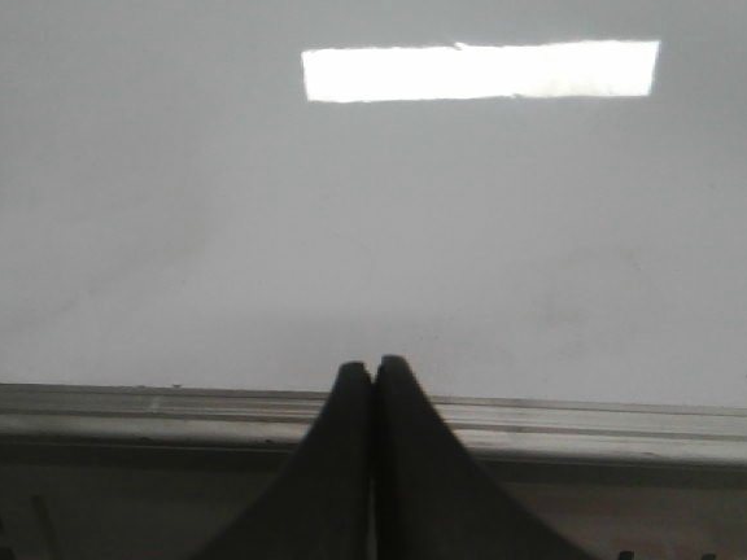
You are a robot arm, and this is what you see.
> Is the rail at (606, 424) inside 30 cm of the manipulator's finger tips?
yes
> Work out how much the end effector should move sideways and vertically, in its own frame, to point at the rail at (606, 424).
8.4 cm to the right, 7.4 cm down
